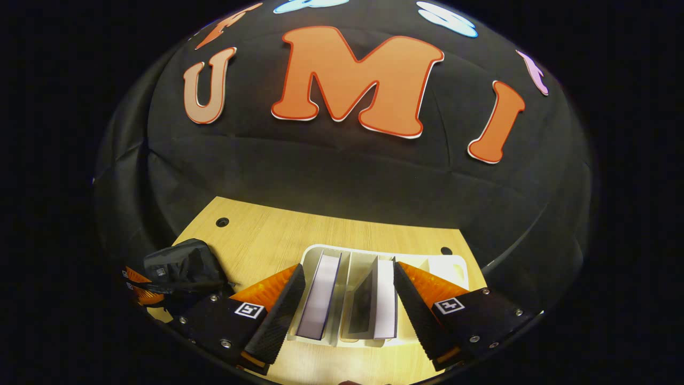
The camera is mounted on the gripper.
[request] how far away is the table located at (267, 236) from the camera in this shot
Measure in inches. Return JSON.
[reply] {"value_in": 19.9}
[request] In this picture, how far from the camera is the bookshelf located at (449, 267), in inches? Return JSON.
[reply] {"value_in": 10.5}
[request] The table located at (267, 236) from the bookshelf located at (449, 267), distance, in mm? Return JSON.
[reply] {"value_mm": 513}
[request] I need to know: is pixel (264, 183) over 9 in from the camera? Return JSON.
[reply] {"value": true}
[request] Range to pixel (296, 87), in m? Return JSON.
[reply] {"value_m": 0.304}
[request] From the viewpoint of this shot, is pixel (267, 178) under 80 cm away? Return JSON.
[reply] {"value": true}
